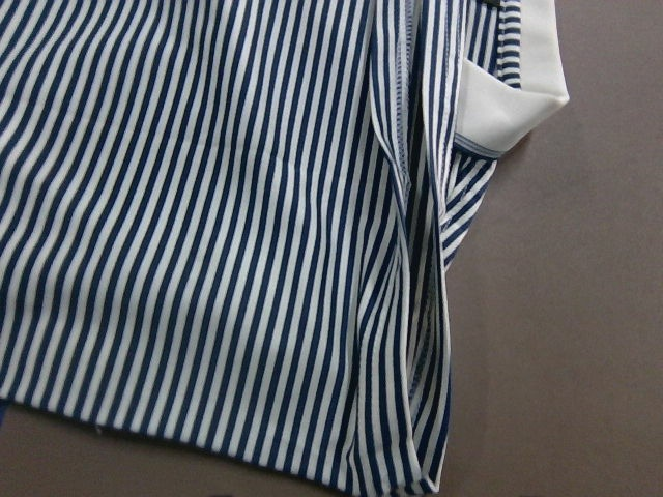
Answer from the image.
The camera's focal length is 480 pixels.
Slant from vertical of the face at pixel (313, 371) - 85 deg
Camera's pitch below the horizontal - 75 deg
